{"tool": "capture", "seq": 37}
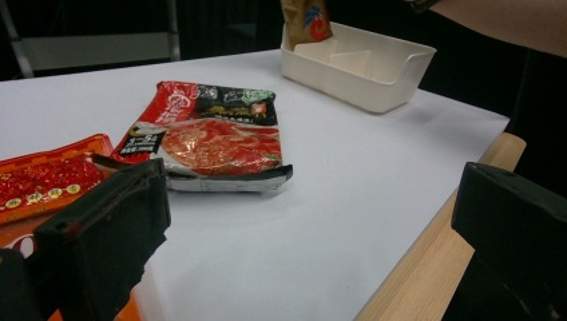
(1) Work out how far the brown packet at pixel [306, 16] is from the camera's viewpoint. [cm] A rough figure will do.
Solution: Around 51 centimeters.
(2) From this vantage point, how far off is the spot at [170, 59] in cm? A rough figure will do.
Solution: 186 centimeters or so.
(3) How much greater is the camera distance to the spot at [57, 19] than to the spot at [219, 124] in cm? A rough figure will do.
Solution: About 129 centimeters.
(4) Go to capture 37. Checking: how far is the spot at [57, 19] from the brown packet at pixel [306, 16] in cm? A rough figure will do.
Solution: roughly 174 centimeters
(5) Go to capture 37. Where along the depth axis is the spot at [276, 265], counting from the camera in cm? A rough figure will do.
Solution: 20 centimeters, roughly.
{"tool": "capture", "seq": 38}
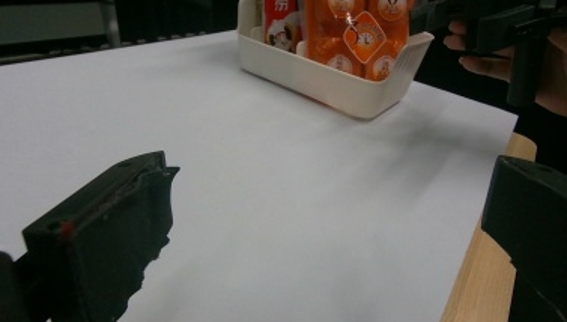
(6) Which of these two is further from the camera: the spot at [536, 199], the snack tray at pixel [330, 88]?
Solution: The snack tray at pixel [330, 88] is the more distant one.
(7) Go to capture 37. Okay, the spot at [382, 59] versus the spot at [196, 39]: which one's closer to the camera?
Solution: The spot at [382, 59] is nearer.
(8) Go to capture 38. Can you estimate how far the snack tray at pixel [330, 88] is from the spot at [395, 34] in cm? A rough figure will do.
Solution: Straight line: 9 centimeters.
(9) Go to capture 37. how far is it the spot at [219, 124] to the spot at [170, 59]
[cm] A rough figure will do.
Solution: It's about 181 centimeters.
